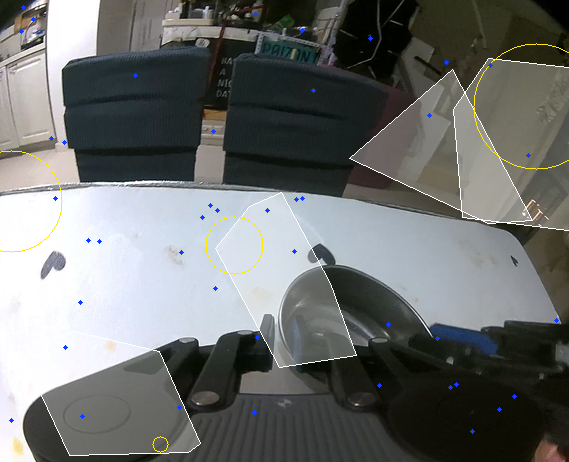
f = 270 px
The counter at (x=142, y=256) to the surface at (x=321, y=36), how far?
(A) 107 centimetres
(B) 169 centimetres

(B)

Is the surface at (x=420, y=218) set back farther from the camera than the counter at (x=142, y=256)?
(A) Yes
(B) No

(A)

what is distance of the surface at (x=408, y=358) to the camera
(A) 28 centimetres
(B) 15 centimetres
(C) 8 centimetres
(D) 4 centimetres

(C)

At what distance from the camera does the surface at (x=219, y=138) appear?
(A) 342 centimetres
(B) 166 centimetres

(B)

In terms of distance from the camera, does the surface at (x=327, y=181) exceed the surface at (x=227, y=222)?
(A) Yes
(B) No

(A)

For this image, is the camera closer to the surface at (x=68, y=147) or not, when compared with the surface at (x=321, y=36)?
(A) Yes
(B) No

(A)

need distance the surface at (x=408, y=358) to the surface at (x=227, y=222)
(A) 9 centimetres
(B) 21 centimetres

(B)

